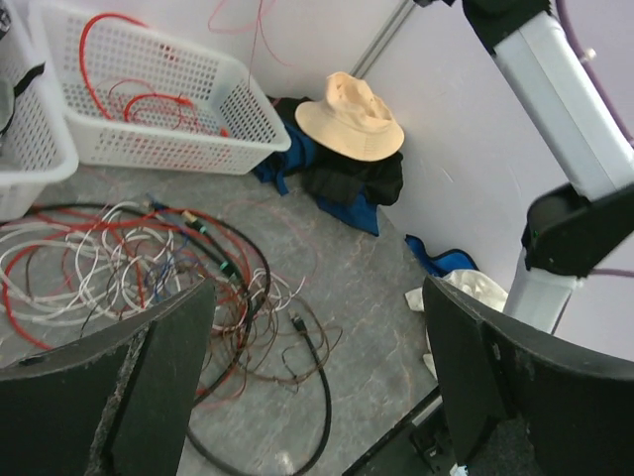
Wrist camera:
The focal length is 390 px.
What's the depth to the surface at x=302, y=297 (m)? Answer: 0.614 meters or so.
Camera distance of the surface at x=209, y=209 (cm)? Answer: Estimated at 61.8 centimeters.
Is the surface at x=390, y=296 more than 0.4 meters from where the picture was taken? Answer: yes
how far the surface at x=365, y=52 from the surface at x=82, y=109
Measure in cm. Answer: Best guess: 67.2 centimeters.
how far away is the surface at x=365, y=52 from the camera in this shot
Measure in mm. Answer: It's 975 millimeters away.
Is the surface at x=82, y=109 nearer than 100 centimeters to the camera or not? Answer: yes
